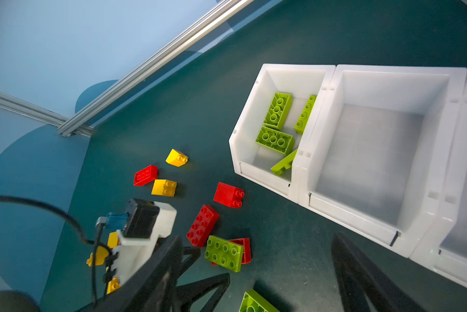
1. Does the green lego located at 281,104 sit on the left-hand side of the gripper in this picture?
No.
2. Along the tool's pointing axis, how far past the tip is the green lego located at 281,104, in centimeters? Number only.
25.1
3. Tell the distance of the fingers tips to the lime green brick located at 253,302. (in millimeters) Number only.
217
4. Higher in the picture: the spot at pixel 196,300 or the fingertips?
The fingertips.
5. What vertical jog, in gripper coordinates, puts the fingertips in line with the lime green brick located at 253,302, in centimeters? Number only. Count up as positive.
-20.7
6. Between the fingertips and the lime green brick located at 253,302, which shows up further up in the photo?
The fingertips.
